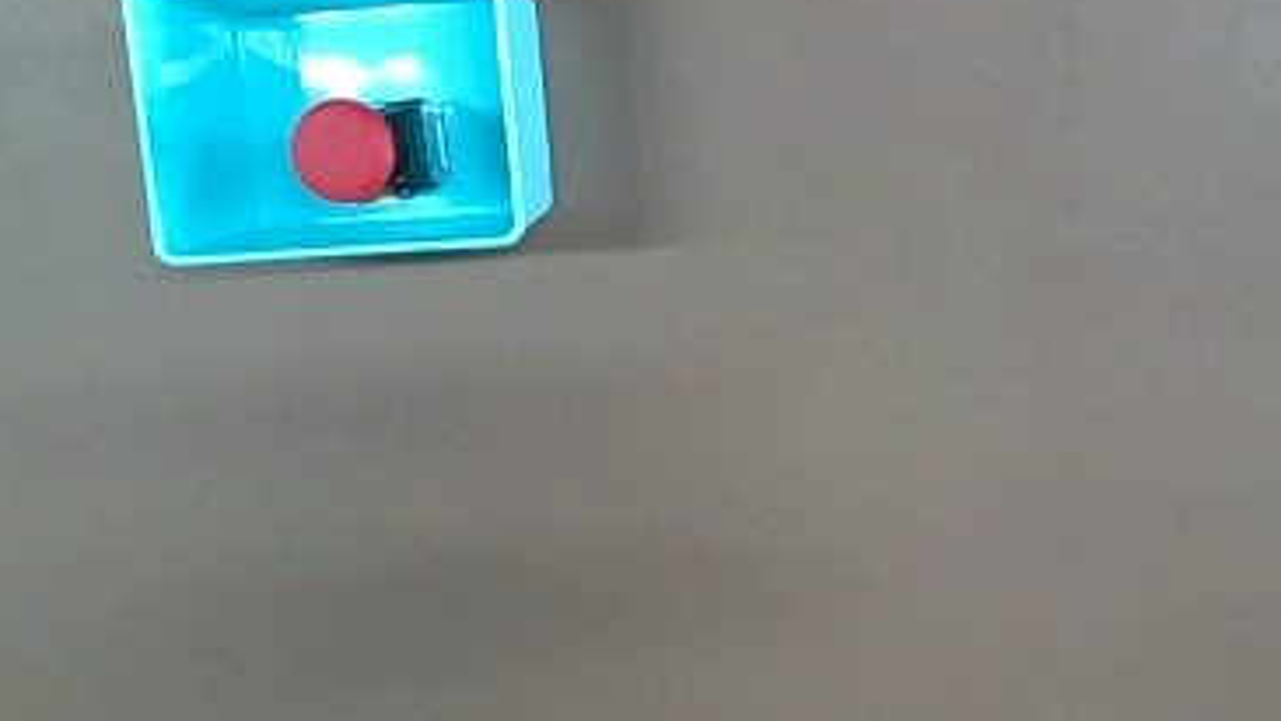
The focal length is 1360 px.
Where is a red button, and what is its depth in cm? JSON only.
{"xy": [337, 145], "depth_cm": 50.0}
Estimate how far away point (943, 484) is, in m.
0.586
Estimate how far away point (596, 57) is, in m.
0.567
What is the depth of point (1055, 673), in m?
0.596
